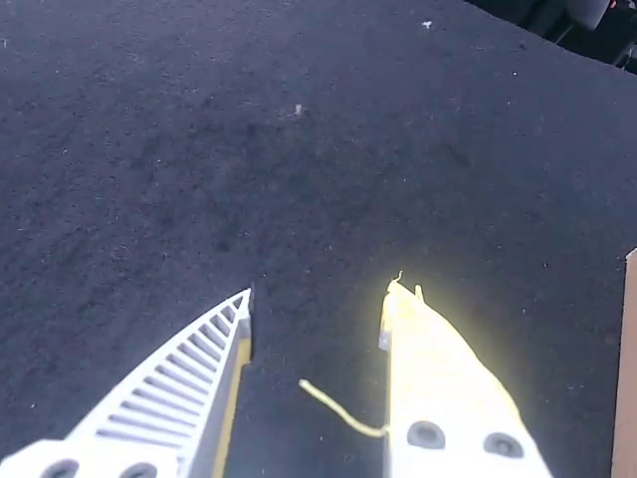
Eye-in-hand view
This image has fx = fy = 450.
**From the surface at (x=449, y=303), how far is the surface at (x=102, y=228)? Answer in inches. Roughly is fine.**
7in.

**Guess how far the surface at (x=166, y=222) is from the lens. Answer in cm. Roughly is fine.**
24cm.

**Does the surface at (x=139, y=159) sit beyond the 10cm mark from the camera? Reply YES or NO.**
YES.

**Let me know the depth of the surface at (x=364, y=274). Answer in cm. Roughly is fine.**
24cm.

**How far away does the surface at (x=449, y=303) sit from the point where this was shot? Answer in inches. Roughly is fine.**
9in.

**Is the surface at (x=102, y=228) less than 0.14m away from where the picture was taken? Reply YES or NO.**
NO.

